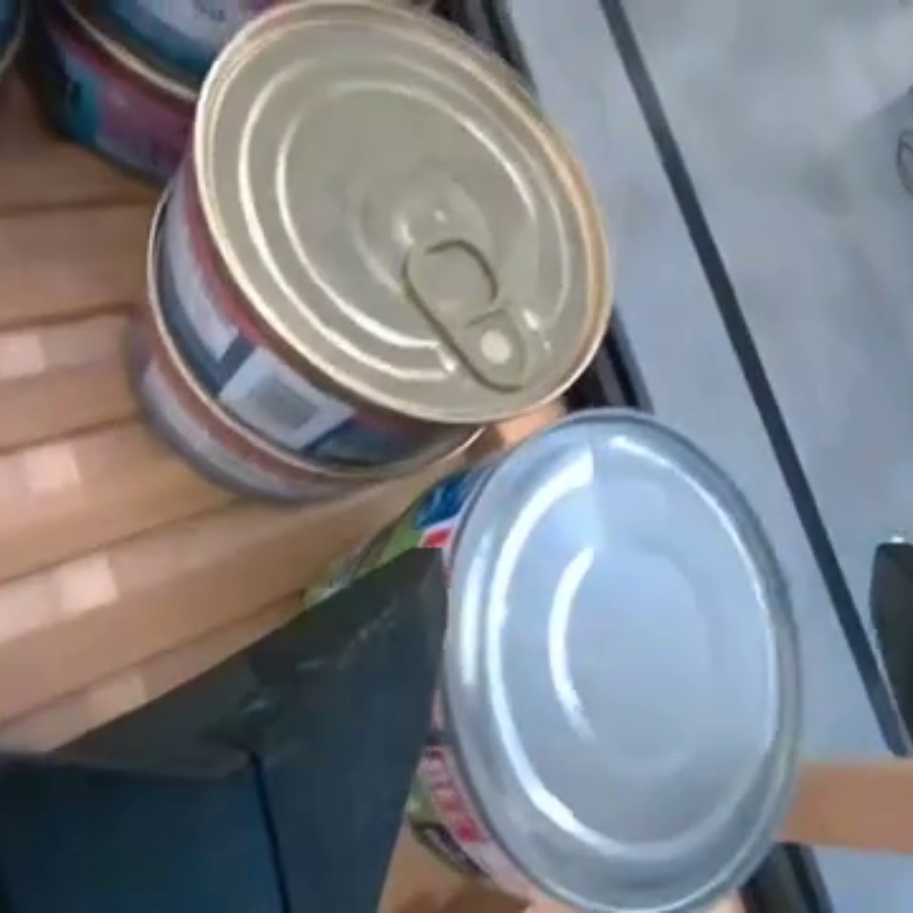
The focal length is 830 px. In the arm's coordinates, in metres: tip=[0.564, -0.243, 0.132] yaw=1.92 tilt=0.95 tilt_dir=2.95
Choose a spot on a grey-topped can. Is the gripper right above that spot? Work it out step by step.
Grey-topped can: at (612, 663)
Where the gripper would land: (542, 631)
Gap right in the picture ≈ 0.015 m
Gap up in the picture ≈ -0.003 m
Picture right, in the arm's axes = (cos(yaw), sin(yaw)) = (cos(1.92), sin(1.92)) = (-0.342, 0.940)
Picture up, in the arm's axes = (-sin(yaw), cos(yaw)) = (-0.940, -0.342)
Move = gap right * picture right + gap up * picture up = 0.015 * (-0.342, 0.940) + (-0.003) * (-0.940, -0.342) = (-0.002, 0.015) m
Target = tip + move = (0.564, -0.243) + (-0.002, 0.015) = (0.562, -0.228) m
Length of the move = sqrt((-0.002)^2 + 0.015^2) = 0.015 m
Lined up (within 0.02 m)? 0.015 < 0.02, so yes
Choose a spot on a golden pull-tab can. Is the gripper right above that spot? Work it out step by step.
Golden pull-tab can: at (399, 232)
Where the gripper would land: (542, 631)
Gap right in the picture ≈ -0.026 m
Gap up in the picture ≈ 0.073 m
Picture right, in the arm's axes = (cos(yaw), sin(yaw)) = (cos(1.92), sin(1.92)) = (-0.342, 0.940)
Picture up, in the arm's axes = (-sin(yaw), cos(yaw)) = (-0.940, -0.342)
Move = gap right * picture right + gap up * picture up = -0.026 * (-0.342, 0.940) + 0.073 * (-0.940, -0.342) = (-0.060, -0.049) m
Target = tip + move = (0.564, -0.243) + (-0.060, -0.049) = (0.504, -0.292) m
Length of the move = sqrt((-0.060)^2 + (-0.049)^2) = 0.077 m
Lined up (within 0.02 m)? 0.077 >= 0.02, so no
